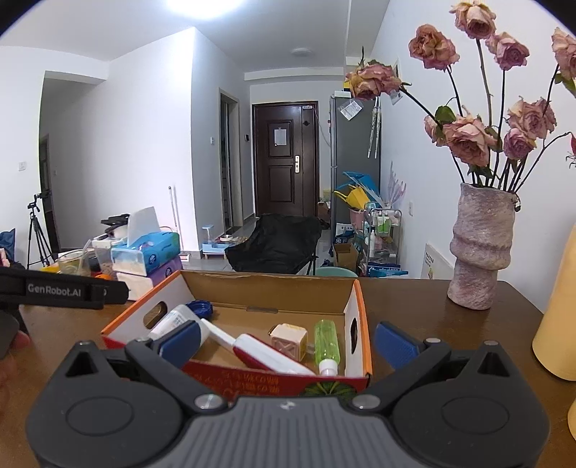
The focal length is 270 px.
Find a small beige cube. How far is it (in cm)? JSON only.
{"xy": [289, 337], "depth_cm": 34.1}
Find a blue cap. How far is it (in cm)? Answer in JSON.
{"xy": [200, 307], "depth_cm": 45.4}
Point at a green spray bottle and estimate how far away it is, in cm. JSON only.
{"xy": [327, 342], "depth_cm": 34.6}
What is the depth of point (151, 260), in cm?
48.0
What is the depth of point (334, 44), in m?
2.689
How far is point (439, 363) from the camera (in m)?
0.071
